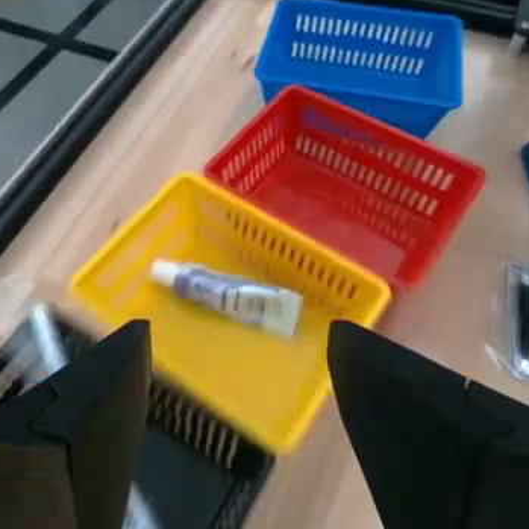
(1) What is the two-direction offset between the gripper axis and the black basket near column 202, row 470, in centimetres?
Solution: left 1 cm; down 15 cm
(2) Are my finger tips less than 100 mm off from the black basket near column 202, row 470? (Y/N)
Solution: N
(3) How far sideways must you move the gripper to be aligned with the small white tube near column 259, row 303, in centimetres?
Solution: right 3 cm
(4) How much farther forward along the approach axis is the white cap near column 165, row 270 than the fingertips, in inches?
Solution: 8 in
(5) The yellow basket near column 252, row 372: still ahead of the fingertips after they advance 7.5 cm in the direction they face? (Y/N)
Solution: Y
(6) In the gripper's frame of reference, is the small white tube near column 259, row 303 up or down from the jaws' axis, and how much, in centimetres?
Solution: down 7 cm
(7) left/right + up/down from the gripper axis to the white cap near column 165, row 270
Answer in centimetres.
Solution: left 3 cm; down 6 cm
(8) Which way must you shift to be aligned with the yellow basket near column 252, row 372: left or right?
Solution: right
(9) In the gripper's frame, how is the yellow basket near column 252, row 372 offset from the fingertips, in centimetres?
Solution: right 2 cm; down 11 cm; forward 17 cm
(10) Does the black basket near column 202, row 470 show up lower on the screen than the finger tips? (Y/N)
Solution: Y
